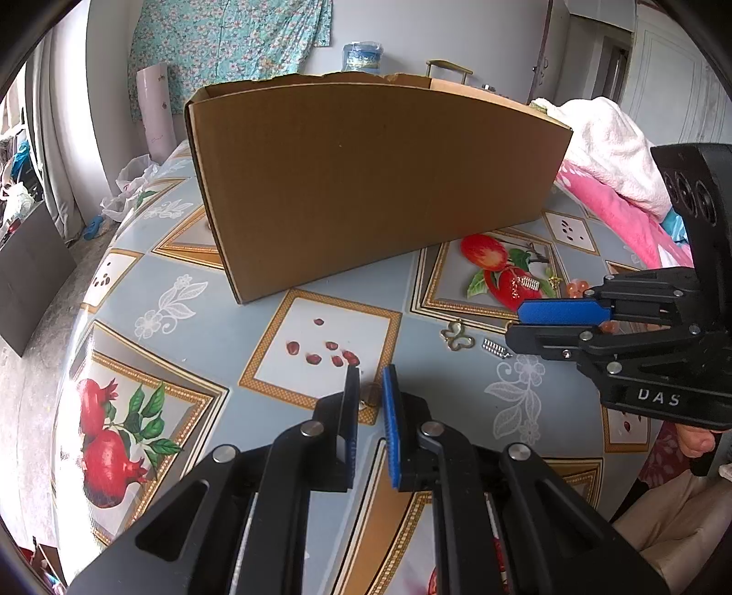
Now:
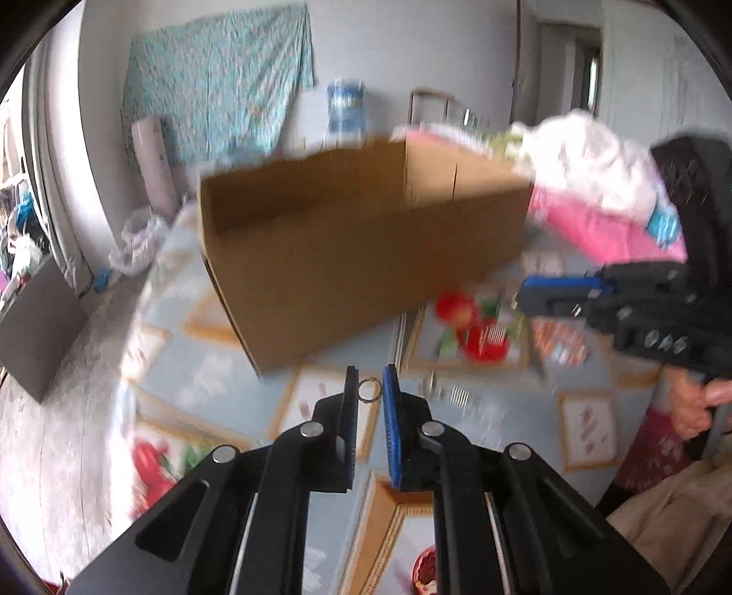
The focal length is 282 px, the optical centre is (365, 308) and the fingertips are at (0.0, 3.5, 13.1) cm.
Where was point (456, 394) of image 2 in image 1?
[489, 346]
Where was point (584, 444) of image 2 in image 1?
[621, 422]
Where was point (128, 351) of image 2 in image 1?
[94, 279]
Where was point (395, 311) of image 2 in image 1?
[412, 247]
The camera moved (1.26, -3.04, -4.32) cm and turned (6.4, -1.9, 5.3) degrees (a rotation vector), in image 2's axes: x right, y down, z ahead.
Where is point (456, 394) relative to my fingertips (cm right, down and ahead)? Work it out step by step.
In image 1: (489, 346)
Lens distortion: small
Without the rotation = (489, 346) rotated by (-6.4, 1.9, -5.3) degrees = (507, 367)
Parallax in x = 507 - 456 = 51 px
Pixels from centre = 507 - 365 = 142 px
Depth = (focal length * move right - pixels from centre * move ahead) / parallax = (282 * 1.26 - 142 * (-4.32)) / 51 = (355.32 - (-613.44)) / 51 = 968.76 / 51 = 19.0 cm
Right of the camera: about 6.6 cm
Down from the camera: about 6.3 cm
From the fingertips = (right, down, depth) - fingertips = (6.6, 6.3, 19.0) - (0.0, 3.5, 13.1) = (6.6, 2.8, 5.9) cm
If I closed now, would that point be between the fingertips? no
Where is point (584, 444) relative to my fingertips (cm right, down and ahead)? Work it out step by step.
In image 1: (621, 422)
Lens distortion: too large to triangulate
Depth by eye: about 14.0 cm
Right of the camera: about 15.9 cm
Down from the camera: about 9.9 cm
From the fingertips = (right, down, depth) - fingertips = (15.9, 9.9, 14.0) - (0.0, 3.5, 13.1) = (15.9, 6.4, 0.9) cm
If I closed now, would that point be between the fingertips? no
